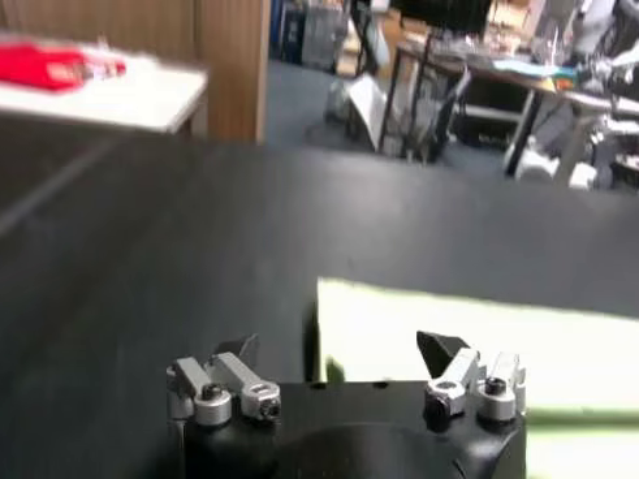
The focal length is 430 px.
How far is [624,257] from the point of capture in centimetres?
46.3

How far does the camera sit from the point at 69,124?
22.01 inches

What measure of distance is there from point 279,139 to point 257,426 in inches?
125.29

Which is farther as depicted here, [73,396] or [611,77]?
[611,77]

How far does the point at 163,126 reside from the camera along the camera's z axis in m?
0.65

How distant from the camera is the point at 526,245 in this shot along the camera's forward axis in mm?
454

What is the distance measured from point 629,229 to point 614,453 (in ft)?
1.29

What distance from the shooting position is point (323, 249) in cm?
38.6

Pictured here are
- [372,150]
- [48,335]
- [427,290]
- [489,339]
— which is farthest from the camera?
[372,150]

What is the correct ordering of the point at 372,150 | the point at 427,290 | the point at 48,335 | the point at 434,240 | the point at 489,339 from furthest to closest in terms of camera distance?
the point at 372,150
the point at 434,240
the point at 427,290
the point at 489,339
the point at 48,335

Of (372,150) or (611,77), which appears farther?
(372,150)

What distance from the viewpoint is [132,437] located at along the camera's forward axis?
0.21m

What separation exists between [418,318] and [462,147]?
3691 mm

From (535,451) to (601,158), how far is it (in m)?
3.43

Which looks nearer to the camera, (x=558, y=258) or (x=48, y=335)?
(x=48, y=335)

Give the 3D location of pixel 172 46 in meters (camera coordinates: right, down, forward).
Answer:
(-0.444, -0.581, 1.287)

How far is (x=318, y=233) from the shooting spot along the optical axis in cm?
41.0

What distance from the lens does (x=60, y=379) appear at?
23.0 cm

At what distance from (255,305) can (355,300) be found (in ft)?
0.25

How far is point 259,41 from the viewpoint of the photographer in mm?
921

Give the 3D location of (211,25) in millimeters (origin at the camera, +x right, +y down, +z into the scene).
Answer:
(-297, -587, 1173)

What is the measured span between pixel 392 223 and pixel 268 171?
16.8 cm

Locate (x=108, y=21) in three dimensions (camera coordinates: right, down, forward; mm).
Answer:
(-597, -615, 1207)
